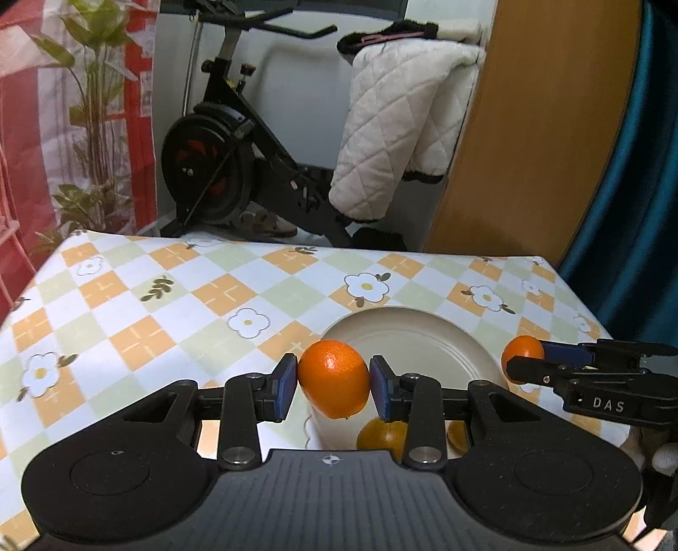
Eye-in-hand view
At what distance from the camera does the spot at pixel (376, 57) appear? (Unit: meters)
approximately 0.659 meters

If I'm looking through this camera, how far away is the spot at pixel (440, 487)? (Unit: meters)
approximately 0.050 meters

Nearer to camera: the orange near (334, 384), or the spot at pixel (561, 84)?
the orange near (334, 384)

How much deeper does the spot at pixel (313, 151) sit in the image than the plate near (424, 339)? (Unit: meters)
approximately 0.931 meters

